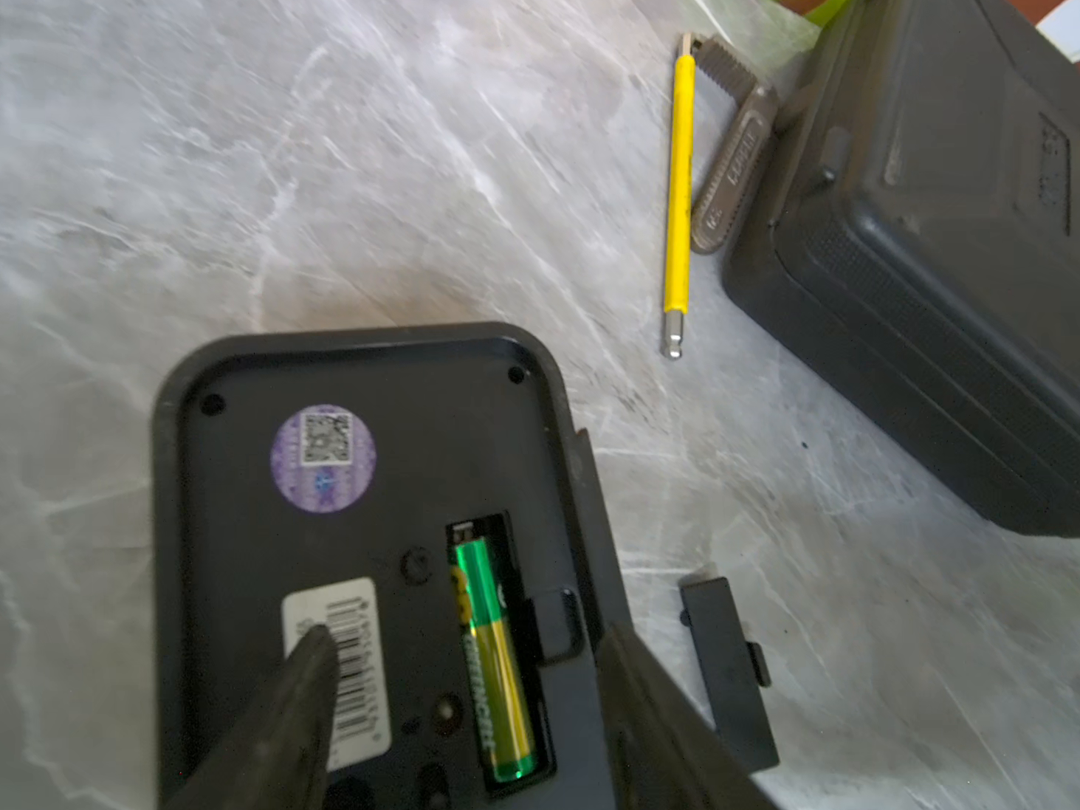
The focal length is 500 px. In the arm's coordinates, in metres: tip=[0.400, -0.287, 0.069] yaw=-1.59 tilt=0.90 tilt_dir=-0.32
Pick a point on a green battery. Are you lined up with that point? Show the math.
Green battery: pixel (497, 686)
Going straight down, the gripper lands at: (438, 643)
Offset right in the picture ~ 0.014 m
Offset up in the picture ~ -0.009 m
Picture right, in the arm's axes = (cos(yaw), sin(yaw)) = (cos(-1.59), sin(-1.59)) = (-0.019, -1.000)
Picture up, in the arm's axes = (-sin(yaw), cos(yaw)) = (1.000, -0.019)
Move = offset right * picture right + offset up * picture up = 0.014 * (-0.019, -1.000) + (-0.009) * (1.000, -0.019) = (-0.009, -0.014) m
Target = tip + move = (0.400, -0.287) + (-0.009, -0.014) = (0.391, -0.301) m
Length of the move = sqrt((-0.009)**2 + (-0.014)**2) = 0.017 m
Lined up (within 0.02 m)? 0.017 < 0.02, so yes
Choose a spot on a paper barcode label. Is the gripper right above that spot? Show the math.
Paper barcode label: pixel (339, 606)
Going straight down, the gripper lands at: (438, 643)
Offset right in the picture ~ -0.022 m
Offset up in the picture ~ 0.007 m
Picture right, in the arm's axes = (cos(yaw), sin(yaw)) = (cos(-1.59), sin(-1.59)) = (-0.019, -1.000)
Picture up, in the arm's axes = (-sin(yaw), cos(yaw)) = (1.000, -0.019)
Move = offset right * picture right + offset up * picture up = -0.022 * (-0.019, -1.000) + 0.007 * (1.000, -0.019) = (0.007, 0.022) m
Target = tip + move = (0.400, -0.287) + (0.007, 0.022) = (0.407, -0.265) m
Length of the move = sqrt(0.007**2 + 0.022**2) = 0.023 m
Lined up (within 0.02 m)? 0.023 >= 0.02, so no
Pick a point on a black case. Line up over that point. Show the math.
Black case: pixel (458, 397)
Going straight down, the gripper lands at: (438, 643)
Offset right in the picture ~ 0.004 m
Offset up in the picture ~ 0.054 m
Picture right, in the arm's axes = (cos(yaw), sin(yaw)) = (cos(-1.59), sin(-1.59)) = (-0.019, -1.000)
Picture up, in the arm's axes = (-sin(yaw), cos(yaw)) = (1.000, -0.019)
Move = offset right * picture right + offset up * picture up = 0.004 * (-0.019, -1.000) + 0.054 * (1.000, -0.019) = (0.054, -0.005) m
Target = tip + move = (0.400, -0.287) + (0.054, -0.005) = (0.454, -0.292) m
Length of the move = sqrt(0.054**2 + (-0.005)**2) = 0.054 m
Lined up to begin with (within 0.02 m)? 0.054 >= 0.02, so no
